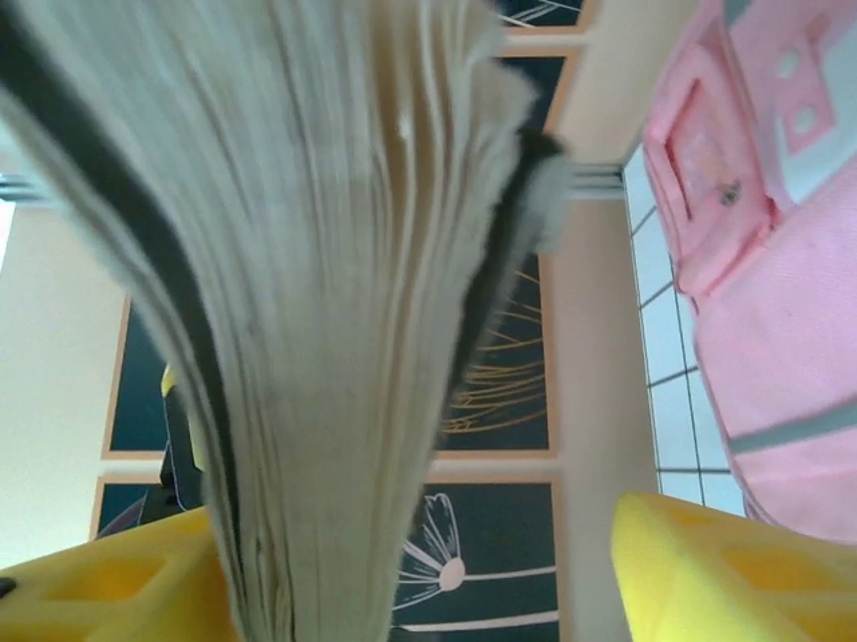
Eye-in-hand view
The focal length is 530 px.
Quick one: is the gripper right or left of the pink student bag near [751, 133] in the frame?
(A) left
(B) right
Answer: A
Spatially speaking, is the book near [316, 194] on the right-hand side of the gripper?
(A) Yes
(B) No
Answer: B
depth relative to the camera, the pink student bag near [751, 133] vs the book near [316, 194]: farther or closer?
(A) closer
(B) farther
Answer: B
